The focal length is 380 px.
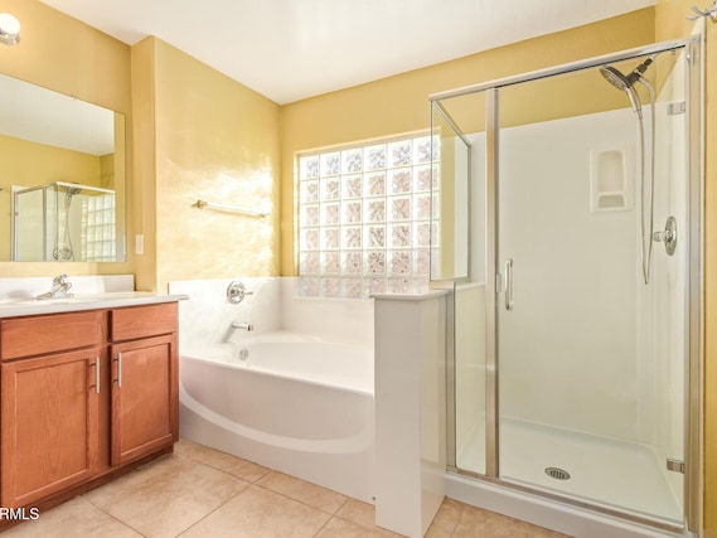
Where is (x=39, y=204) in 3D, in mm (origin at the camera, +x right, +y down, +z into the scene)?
(-1615, -325, 1900)

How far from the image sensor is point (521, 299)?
2224 mm

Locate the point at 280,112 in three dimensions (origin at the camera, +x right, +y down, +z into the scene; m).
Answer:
(-0.65, -1.30, 3.17)

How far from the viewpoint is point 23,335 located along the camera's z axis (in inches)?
54.8

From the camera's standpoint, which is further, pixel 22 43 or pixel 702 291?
pixel 22 43

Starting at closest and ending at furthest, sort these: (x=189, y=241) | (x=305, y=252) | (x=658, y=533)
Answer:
(x=658, y=533) < (x=189, y=241) < (x=305, y=252)

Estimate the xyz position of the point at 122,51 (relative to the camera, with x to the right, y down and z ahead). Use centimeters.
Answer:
(-141, -131, 226)

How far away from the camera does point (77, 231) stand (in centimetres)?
206

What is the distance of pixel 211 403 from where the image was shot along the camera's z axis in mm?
2042

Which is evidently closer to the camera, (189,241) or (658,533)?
(658,533)

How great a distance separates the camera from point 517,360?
6.82ft

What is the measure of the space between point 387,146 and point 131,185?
1.71 metres

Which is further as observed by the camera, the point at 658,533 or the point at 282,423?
the point at 282,423

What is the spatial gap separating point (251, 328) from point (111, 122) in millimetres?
1501

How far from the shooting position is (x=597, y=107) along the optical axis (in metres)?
1.97

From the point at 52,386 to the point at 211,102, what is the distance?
6.26 feet

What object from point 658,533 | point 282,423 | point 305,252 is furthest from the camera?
point 305,252

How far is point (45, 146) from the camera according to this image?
6.36 ft

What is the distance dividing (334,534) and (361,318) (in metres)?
1.50

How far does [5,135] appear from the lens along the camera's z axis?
1.80m

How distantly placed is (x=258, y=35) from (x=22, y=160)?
1.40 metres

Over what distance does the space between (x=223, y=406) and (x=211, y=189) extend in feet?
4.55

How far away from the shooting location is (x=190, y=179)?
2386 millimetres
